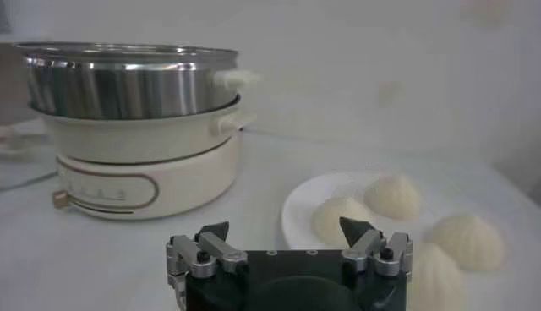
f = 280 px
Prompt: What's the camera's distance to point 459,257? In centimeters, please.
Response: 34.1 centimeters

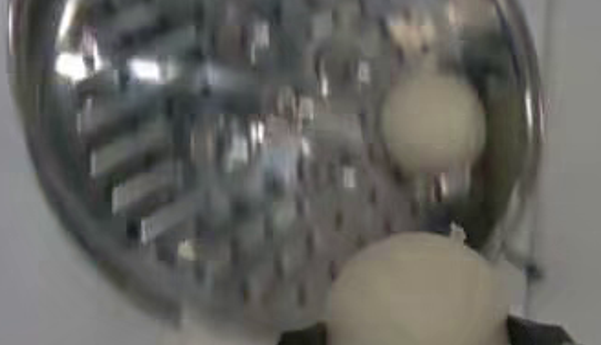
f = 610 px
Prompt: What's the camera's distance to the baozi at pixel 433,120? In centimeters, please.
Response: 39.4 centimeters

